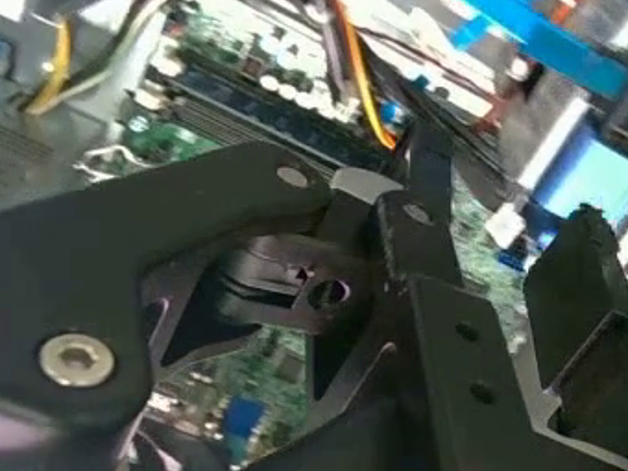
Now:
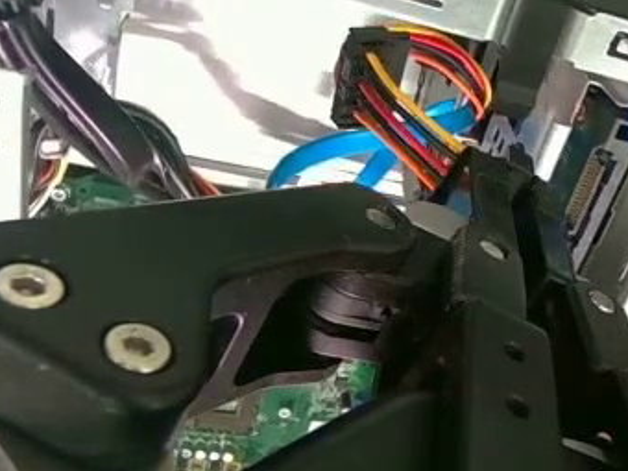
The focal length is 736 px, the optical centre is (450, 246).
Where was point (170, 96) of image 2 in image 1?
out of view
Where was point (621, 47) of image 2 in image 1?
out of view
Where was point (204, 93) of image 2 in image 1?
out of view
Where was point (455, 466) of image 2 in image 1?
on the gripper
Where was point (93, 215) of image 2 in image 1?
on the gripper
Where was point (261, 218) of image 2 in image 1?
on the gripper
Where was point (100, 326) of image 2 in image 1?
on the gripper
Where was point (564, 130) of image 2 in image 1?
out of view
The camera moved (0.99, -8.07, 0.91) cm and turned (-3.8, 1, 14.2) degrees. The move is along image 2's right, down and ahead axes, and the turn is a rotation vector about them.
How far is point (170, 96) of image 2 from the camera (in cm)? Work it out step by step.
In image 1: out of view, so can't triangulate
Estimated depth ≈ 31.2 cm
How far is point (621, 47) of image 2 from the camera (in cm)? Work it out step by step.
In image 1: out of view, so can't triangulate
Estimated depth ≈ 14.9 cm
